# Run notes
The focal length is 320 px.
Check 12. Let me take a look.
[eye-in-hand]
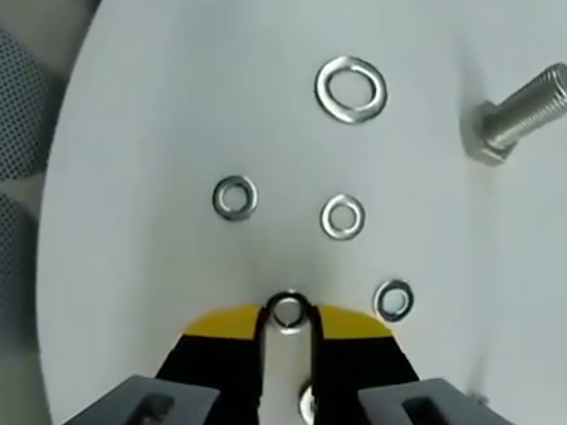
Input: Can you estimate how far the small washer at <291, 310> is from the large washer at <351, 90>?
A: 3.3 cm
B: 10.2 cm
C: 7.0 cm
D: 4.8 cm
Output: B: 10.2 cm
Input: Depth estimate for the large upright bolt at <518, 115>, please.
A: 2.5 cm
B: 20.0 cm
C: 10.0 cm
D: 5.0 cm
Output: C: 10.0 cm
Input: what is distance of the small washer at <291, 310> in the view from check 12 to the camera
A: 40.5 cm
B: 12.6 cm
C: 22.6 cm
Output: B: 12.6 cm
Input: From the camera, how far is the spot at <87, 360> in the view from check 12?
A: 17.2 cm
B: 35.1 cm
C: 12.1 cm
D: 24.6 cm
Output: C: 12.1 cm
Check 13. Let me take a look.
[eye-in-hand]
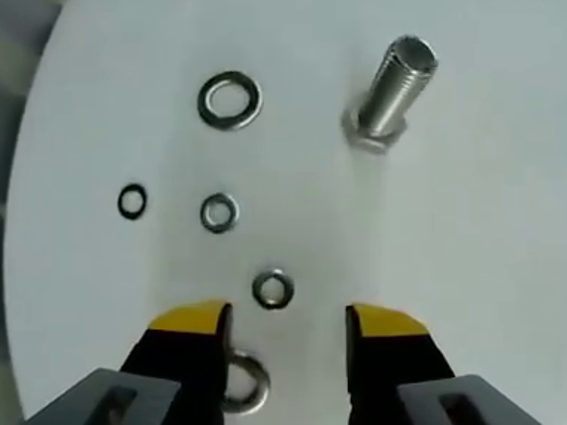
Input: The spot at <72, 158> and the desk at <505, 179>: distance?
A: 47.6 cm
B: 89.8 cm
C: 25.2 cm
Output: C: 25.2 cm
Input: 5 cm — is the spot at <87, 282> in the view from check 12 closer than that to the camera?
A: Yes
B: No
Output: B: No
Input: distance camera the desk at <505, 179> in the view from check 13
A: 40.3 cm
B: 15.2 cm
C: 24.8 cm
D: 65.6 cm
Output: B: 15.2 cm
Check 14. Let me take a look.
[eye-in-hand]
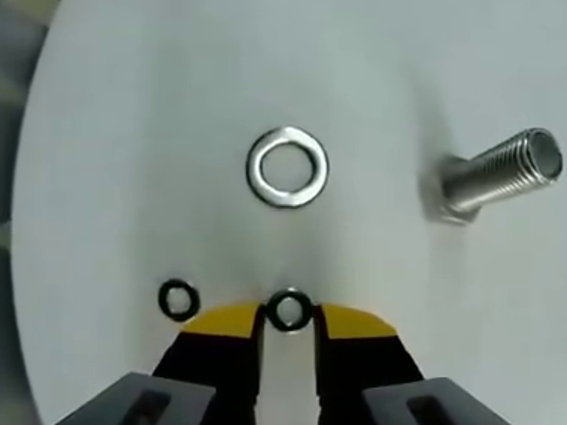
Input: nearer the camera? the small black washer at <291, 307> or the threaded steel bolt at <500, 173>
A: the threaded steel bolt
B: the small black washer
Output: A: the threaded steel bolt
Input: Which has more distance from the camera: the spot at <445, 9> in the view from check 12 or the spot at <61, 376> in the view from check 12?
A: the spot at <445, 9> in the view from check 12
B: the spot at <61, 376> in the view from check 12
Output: A: the spot at <445, 9> in the view from check 12
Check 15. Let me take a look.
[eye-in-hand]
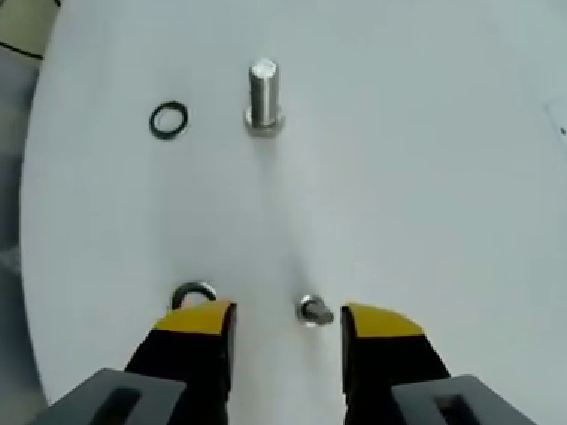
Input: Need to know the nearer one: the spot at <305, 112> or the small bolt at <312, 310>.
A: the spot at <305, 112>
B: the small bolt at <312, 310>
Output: B: the small bolt at <312, 310>
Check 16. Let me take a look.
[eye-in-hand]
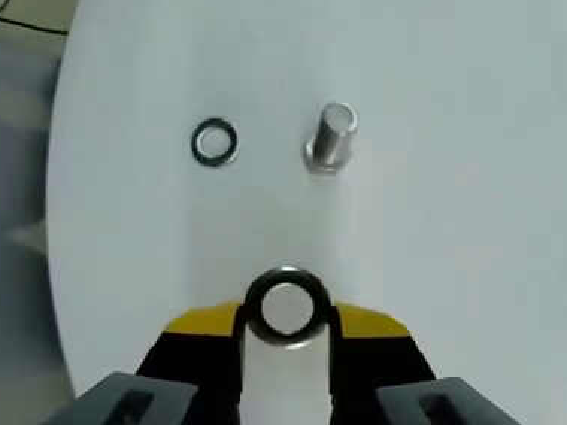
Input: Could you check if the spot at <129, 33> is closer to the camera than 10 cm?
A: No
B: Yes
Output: A: No
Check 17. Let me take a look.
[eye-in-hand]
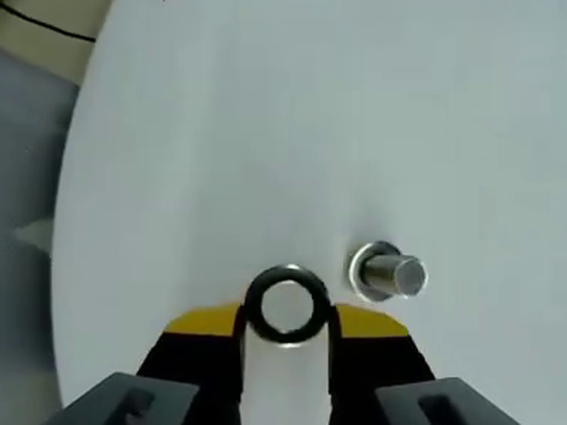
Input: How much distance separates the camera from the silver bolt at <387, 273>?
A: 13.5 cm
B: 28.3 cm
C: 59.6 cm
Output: A: 13.5 cm
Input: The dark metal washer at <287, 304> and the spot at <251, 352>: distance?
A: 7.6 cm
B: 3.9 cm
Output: B: 3.9 cm
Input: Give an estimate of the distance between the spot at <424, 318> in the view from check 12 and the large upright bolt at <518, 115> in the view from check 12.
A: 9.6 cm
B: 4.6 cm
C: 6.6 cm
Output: A: 9.6 cm
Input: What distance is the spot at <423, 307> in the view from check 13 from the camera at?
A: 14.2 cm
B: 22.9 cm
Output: A: 14.2 cm
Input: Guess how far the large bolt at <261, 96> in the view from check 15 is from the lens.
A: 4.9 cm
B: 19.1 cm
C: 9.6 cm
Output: B: 19.1 cm
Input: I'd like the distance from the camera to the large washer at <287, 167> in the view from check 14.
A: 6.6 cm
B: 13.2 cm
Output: B: 13.2 cm
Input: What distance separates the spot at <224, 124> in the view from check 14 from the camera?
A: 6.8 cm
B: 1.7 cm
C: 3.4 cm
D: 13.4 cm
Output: D: 13.4 cm
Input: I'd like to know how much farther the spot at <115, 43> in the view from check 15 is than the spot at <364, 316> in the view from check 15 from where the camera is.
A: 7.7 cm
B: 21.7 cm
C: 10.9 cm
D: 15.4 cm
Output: D: 15.4 cm
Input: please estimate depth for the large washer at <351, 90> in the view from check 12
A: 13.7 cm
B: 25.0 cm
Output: A: 13.7 cm
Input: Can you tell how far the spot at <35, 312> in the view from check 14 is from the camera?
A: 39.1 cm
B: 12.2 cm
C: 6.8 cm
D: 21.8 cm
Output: B: 12.2 cm
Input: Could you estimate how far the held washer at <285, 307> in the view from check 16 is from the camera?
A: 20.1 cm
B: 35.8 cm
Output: A: 20.1 cm
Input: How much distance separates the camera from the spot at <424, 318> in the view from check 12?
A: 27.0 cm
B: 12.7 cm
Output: B: 12.7 cm
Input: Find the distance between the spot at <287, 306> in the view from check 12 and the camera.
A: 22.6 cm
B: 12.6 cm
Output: B: 12.6 cm
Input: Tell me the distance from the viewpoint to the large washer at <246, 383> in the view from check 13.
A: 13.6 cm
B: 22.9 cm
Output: A: 13.6 cm
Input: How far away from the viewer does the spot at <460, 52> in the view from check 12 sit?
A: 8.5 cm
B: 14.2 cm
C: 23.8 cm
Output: B: 14.2 cm
